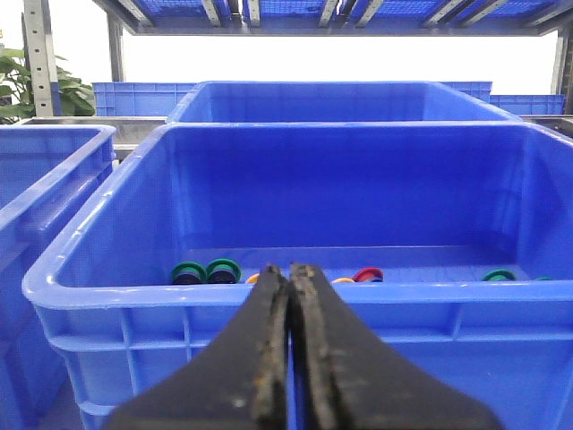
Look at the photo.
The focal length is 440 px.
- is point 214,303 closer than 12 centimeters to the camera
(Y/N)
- N
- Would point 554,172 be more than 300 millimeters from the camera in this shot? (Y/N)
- Y
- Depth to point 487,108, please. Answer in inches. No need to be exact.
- The depth is 23 inches.
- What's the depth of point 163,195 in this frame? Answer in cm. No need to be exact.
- Close to 45 centimeters.
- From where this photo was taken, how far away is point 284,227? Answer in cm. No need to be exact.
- About 54 centimeters.
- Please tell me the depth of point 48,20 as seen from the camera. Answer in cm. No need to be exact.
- Somewhere near 127 centimeters.
